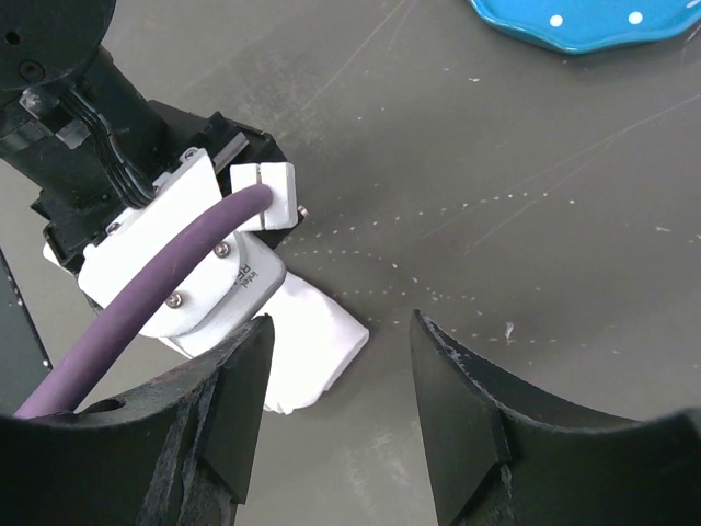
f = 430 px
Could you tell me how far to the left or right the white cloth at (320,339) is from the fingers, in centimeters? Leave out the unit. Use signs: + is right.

-1.5

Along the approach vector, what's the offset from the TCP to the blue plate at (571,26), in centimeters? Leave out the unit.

19.1

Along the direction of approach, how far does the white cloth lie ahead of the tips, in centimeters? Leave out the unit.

6.2

